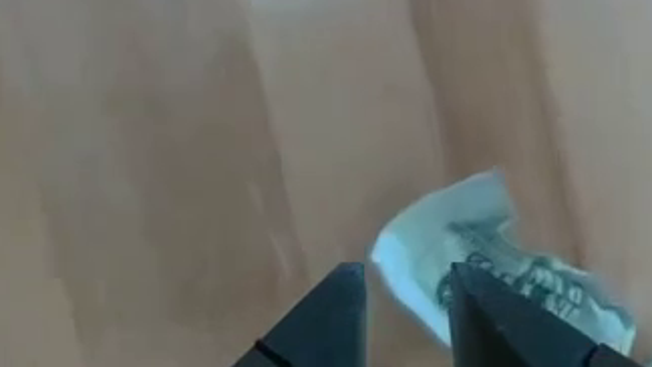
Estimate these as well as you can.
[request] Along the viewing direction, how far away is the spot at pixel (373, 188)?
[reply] 12.6 centimetres
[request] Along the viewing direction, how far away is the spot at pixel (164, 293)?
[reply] 12.4 centimetres
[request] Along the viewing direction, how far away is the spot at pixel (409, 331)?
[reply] 13.0 centimetres
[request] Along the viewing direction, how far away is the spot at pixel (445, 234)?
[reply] 12.8 centimetres
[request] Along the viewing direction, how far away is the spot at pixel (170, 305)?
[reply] 12.4 centimetres
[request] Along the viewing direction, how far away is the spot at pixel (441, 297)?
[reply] 12.6 centimetres
